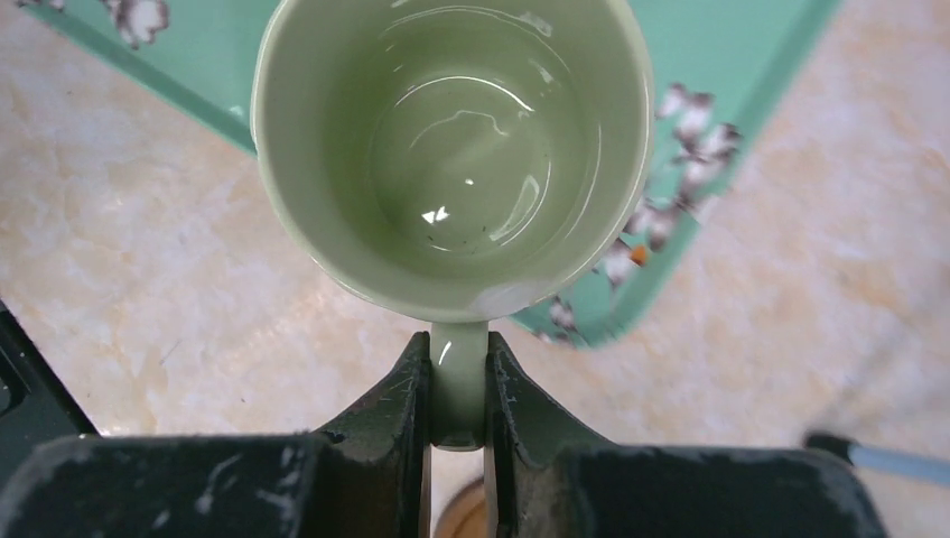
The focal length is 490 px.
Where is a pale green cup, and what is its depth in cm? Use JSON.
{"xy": [453, 117], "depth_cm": 14.6}
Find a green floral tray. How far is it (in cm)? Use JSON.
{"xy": [730, 45], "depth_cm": 29.0}
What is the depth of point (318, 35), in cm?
11.2
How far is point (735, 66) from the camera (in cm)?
29.1
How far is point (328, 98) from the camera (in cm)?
12.4
